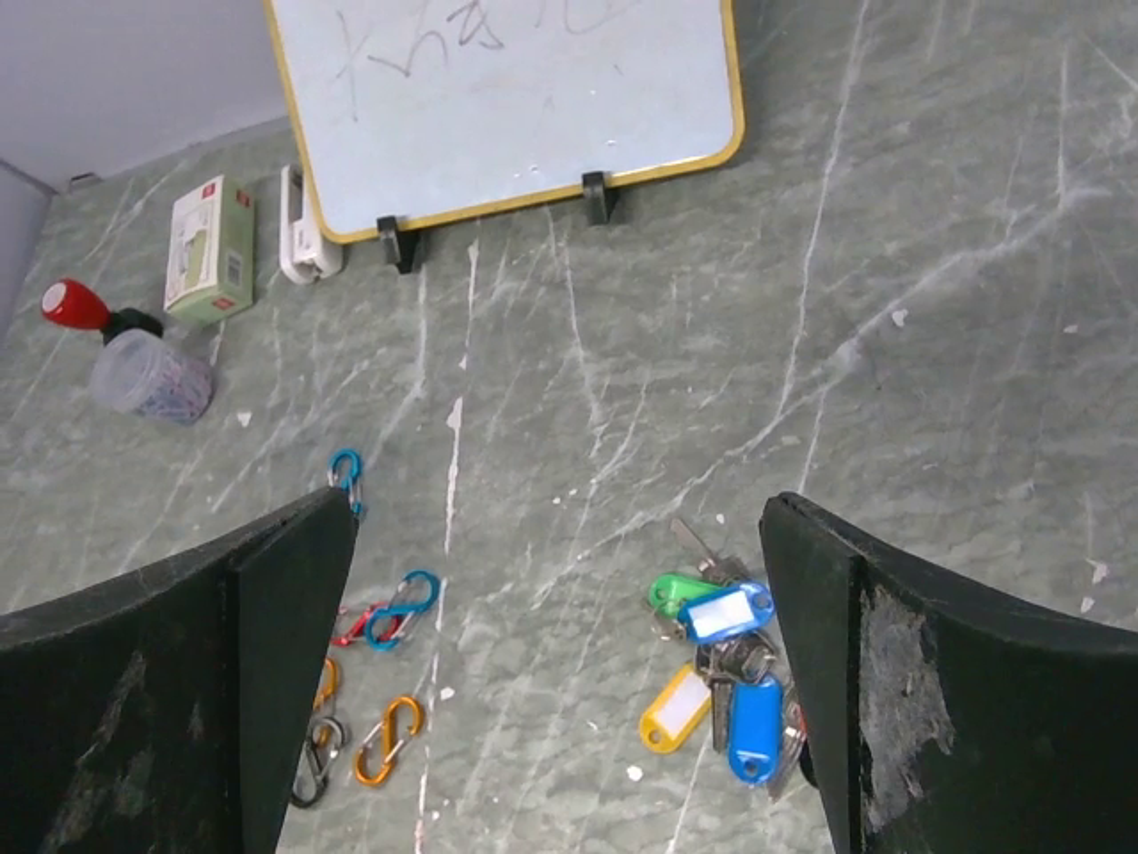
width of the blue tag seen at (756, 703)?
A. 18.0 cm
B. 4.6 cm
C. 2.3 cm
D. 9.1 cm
C
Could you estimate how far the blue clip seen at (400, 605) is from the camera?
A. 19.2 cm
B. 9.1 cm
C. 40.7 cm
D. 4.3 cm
C
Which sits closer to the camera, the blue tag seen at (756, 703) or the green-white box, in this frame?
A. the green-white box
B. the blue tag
B
